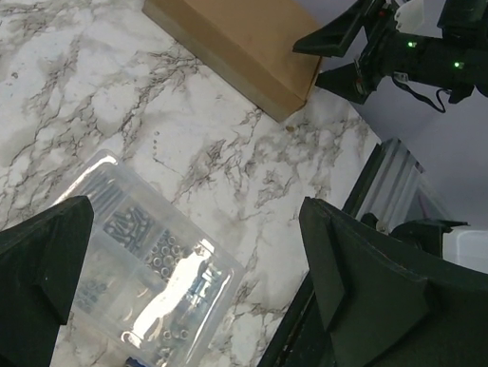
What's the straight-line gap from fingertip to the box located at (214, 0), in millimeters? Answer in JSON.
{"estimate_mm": 431}

